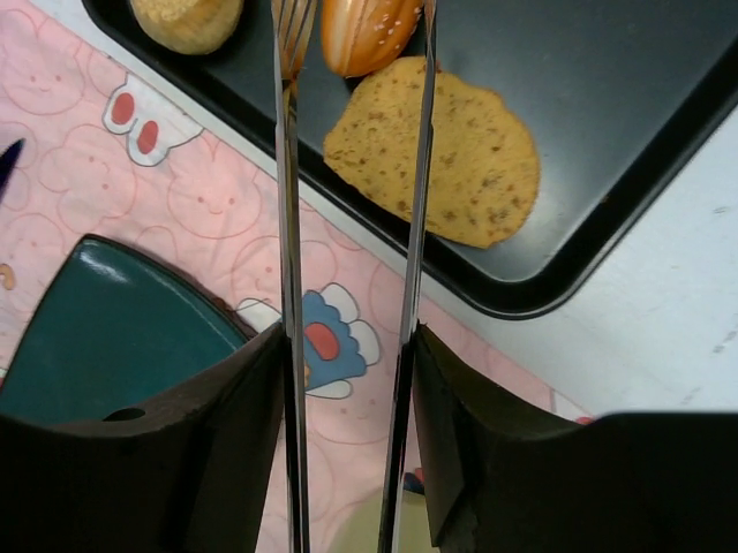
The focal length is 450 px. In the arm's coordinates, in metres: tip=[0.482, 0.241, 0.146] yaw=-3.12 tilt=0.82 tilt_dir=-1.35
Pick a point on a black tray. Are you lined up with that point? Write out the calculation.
Black tray: pixel (620, 85)
Spot straight below the gripper: (401, 293)
Offset right in the picture ≈ 0.112 m
Offset up in the picture ≈ 0.112 m
Picture right, in the arm's axes = (cos(yaw), sin(yaw)) = (cos(-3.12), sin(-3.12)) = (-1.000, -0.022)
Picture up, in the arm's axes = (-sin(yaw), cos(yaw)) = (0.022, -1.000)
Move = offset right × picture right + offset up × picture up = 0.112 × (-1.000, -0.022) + 0.112 × (0.022, -1.000) = (-0.110, -0.114) m
Target = tip + move = (0.482, 0.241) + (-0.110, -0.114) = (0.372, 0.127) m
Distance to move = √((-0.110)² + (-0.114)²) = 0.158 m
Lined up (within 0.02 m)? 0.158 ≥ 0.02, so no
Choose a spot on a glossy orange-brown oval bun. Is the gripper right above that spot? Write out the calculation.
Glossy orange-brown oval bun: pixel (364, 33)
Spot straight below the gripper: (401, 293)
Offset right in the picture ≈ -0.012 m
Offset up in the picture ≈ 0.126 m
Picture right, in the arm's axes = (cos(yaw), sin(yaw)) = (cos(-3.12), sin(-3.12)) = (-1.000, -0.022)
Picture up, in the arm's axes = (-sin(yaw), cos(yaw)) = (0.022, -1.000)
Move = offset right × picture right + offset up × picture up = -0.012 × (-1.000, -0.022) + 0.126 × (0.022, -1.000) = (0.015, -0.126) m
Target = tip + move = (0.482, 0.241) + (0.015, -0.126) = (0.497, 0.115) m
Distance to move = √(0.015² + (-0.126)²) = 0.127 m
Lined up (within 0.02 m)? 0.127 ≥ 0.02, so no
